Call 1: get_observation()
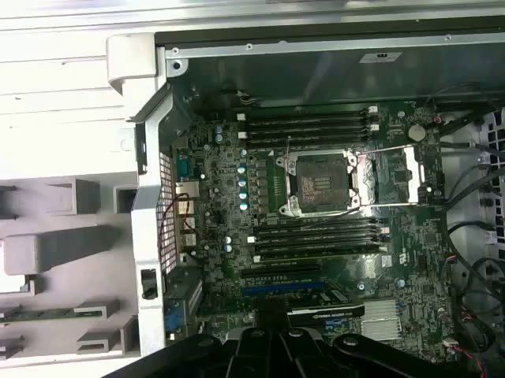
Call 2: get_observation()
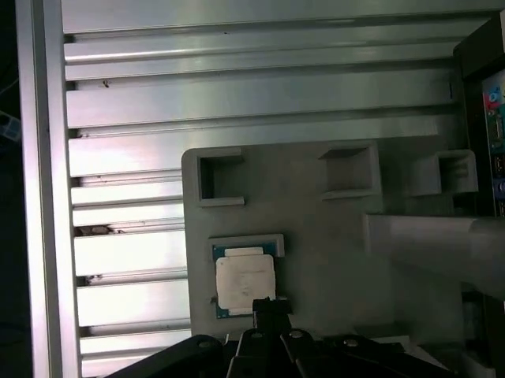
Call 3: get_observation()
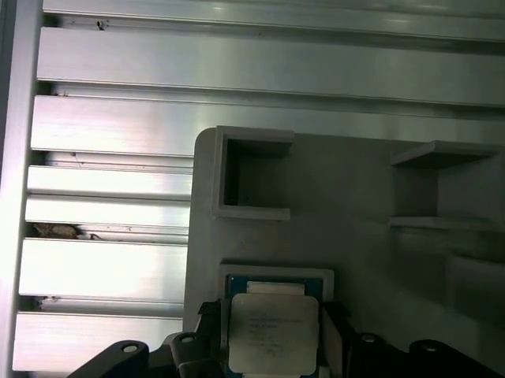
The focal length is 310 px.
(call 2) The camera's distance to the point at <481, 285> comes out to 120mm.
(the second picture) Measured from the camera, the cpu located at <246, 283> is 229mm away.
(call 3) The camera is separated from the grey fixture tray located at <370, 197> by 169mm.
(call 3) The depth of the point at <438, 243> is 170mm.
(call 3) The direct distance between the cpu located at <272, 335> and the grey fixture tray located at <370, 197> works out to 88mm.
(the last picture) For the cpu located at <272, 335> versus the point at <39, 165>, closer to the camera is the cpu located at <272, 335>.
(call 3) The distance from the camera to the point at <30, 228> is 171mm.
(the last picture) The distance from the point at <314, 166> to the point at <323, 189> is 13mm.
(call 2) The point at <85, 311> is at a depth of 246mm.
